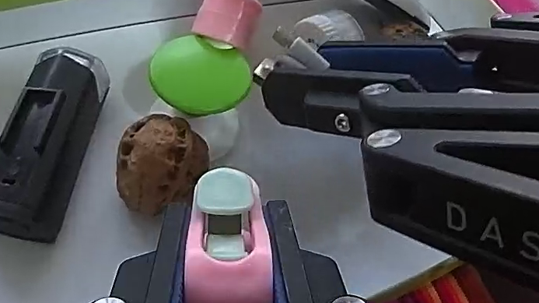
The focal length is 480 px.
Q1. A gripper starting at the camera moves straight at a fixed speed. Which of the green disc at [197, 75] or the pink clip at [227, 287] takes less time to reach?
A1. the pink clip

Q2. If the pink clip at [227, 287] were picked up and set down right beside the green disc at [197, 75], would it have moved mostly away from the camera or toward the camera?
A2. away from the camera

